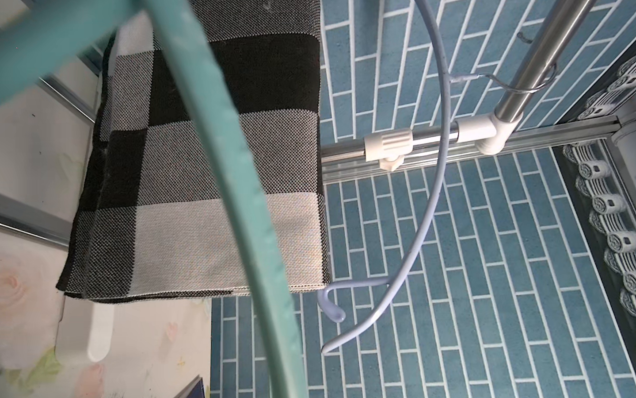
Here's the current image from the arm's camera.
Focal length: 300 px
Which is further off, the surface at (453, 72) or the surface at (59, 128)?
The surface at (453, 72)
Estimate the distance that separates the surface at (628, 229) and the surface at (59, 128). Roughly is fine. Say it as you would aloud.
One thousand five millimetres
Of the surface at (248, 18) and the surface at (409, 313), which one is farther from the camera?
The surface at (409, 313)
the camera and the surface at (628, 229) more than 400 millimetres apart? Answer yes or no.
Yes
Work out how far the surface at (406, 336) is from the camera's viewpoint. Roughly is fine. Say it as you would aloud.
Six hundred eighteen millimetres
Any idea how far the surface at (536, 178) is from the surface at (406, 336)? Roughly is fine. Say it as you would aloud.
Four hundred forty-six millimetres
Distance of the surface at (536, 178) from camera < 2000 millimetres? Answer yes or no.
Yes
